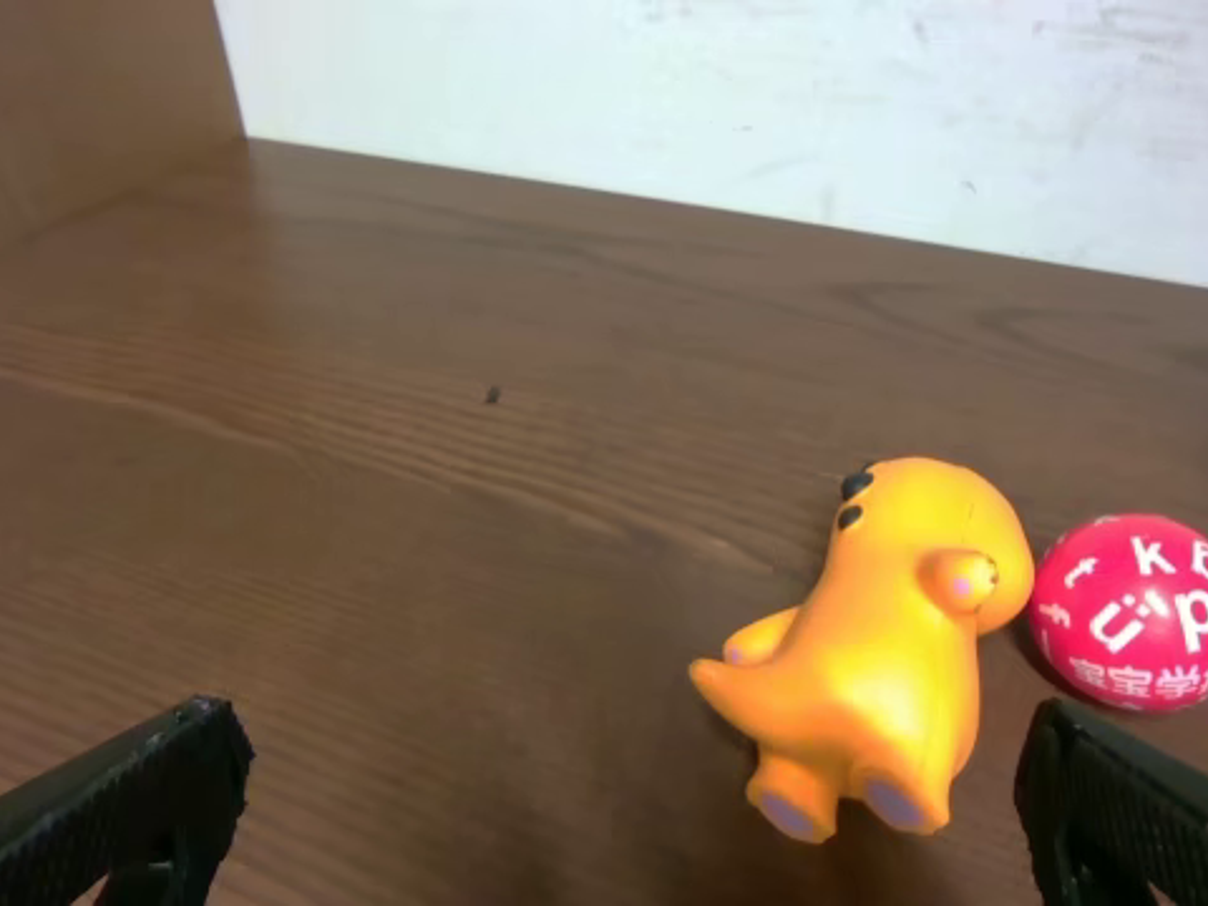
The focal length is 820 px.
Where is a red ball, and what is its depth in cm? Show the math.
Location: (1141, 617)
Endpoints: (1111, 704), (1172, 523)
Apparent size = √((1172 - 1111)² + (704 - 523)²) = 191 px
Physical size ≈ 6.1 cm
Depth = focal length · physical size / apparent size = 820 · 6.1 / 191 = 26.2 cm
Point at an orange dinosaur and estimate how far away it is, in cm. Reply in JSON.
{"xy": [844, 683], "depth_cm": 21.0}
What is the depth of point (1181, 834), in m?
0.07
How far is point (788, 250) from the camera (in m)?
0.56
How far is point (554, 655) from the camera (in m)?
0.29
